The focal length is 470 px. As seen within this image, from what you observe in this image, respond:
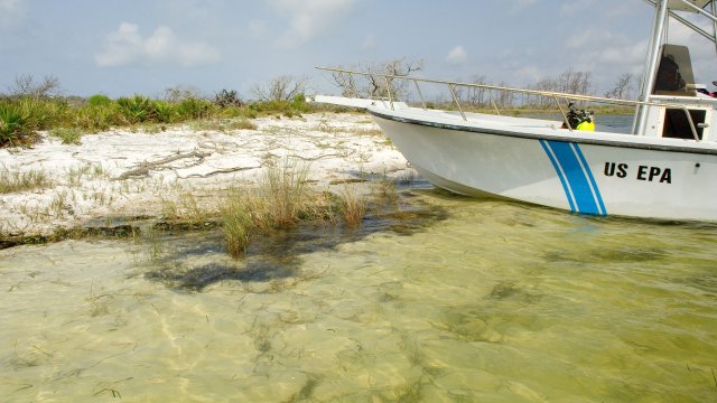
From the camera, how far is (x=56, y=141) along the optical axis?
34.7 feet

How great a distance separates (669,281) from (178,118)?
14092 millimetres

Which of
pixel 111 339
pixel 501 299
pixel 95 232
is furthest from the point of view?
pixel 95 232

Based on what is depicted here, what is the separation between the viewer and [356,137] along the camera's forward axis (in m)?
14.9

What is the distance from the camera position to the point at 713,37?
766 cm

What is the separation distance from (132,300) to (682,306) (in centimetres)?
454

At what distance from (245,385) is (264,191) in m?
4.21

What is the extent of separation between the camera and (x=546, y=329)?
11.2ft

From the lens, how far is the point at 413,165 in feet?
26.9

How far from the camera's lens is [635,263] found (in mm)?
4930

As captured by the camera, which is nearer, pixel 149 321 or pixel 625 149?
pixel 149 321

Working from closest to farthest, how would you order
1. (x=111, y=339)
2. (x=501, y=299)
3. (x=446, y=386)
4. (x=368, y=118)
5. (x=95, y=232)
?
(x=446, y=386) → (x=111, y=339) → (x=501, y=299) → (x=95, y=232) → (x=368, y=118)

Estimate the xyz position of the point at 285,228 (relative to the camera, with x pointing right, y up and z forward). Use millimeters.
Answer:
(-978, -366, 6246)

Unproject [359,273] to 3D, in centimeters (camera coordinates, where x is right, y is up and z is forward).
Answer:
(1, -70, 456)

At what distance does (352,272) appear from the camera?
4594 mm

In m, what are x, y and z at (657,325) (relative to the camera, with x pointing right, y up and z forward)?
(2.22, -0.92, 3.49)

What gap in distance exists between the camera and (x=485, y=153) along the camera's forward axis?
707cm

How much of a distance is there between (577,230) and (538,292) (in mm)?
2545

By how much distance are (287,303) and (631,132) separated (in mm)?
6282

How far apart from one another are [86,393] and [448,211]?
5.57 metres

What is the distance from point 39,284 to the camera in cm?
429

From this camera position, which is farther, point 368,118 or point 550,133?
point 368,118

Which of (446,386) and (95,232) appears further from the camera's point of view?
(95,232)
